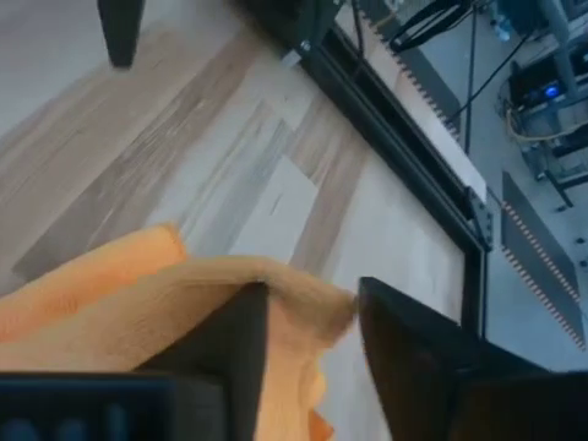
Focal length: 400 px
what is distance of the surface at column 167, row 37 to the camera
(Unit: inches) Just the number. 10.7
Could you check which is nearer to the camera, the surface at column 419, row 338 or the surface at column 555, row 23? surface at column 419, row 338
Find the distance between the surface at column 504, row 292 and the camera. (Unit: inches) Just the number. 106.1
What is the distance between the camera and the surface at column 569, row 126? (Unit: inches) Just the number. 170.8
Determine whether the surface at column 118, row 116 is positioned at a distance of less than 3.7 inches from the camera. no
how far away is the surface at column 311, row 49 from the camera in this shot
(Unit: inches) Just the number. 13.5
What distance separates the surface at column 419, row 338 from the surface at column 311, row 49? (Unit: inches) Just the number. 12.6
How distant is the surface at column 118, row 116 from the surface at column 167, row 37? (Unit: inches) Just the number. 3.2
